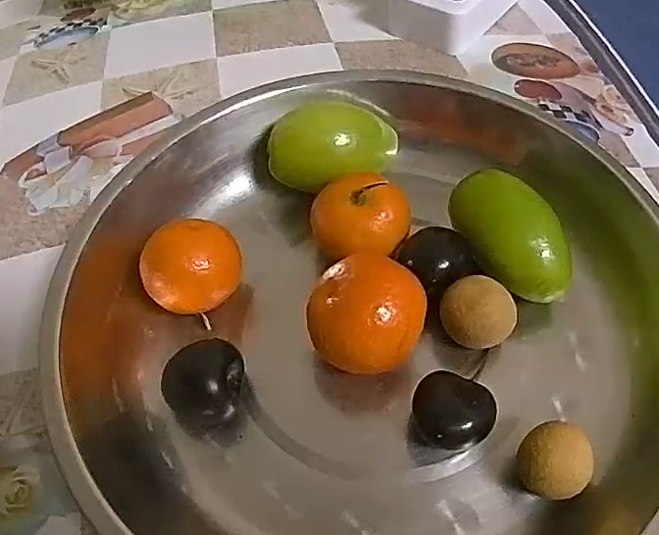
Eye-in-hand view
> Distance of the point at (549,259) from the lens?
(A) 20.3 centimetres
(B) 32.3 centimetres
(A) 20.3 centimetres
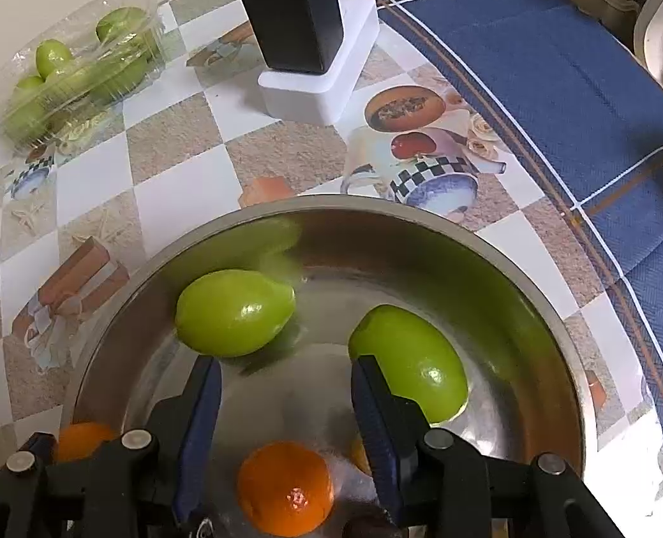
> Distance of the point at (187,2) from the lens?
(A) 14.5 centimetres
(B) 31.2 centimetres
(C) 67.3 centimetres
(B) 31.2 centimetres
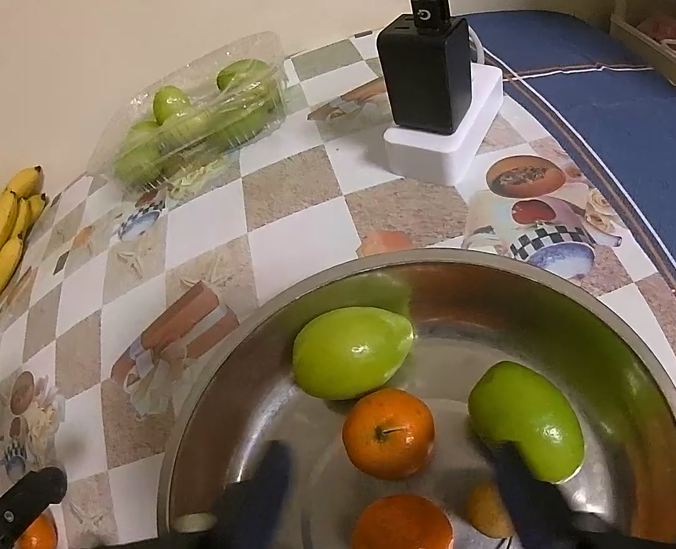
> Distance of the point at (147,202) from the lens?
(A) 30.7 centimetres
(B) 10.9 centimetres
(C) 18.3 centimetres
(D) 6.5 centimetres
(A) 30.7 centimetres
